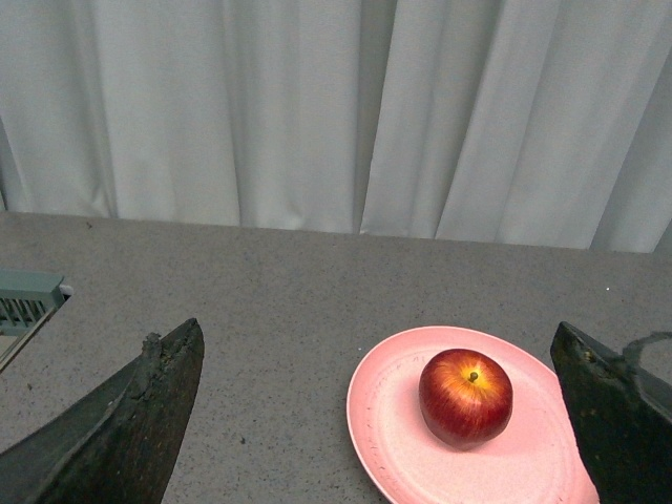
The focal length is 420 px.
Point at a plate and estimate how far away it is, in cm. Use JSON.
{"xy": [530, 464], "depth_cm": 36.3}
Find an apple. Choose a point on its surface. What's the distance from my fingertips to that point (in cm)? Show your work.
Where the fingertips would meet: pixel (377, 334), depth ≈ 10.2 cm
Apple: pixel (465, 387), depth ≈ 34.7 cm
Forward = object depth - fingertip depth = 34.7 - 10.2 = 24.5 cm
Right of the fingertips ≈ 9.8 cm
Down from the fingertips ≈ 8.9 cm
Total distance = √(forward² + right² + down²) = √(24.5² + 9.8² + 8.9²) = 27.8 cm
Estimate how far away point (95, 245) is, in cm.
62.8
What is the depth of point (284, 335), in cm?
49.2
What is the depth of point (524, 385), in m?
0.431
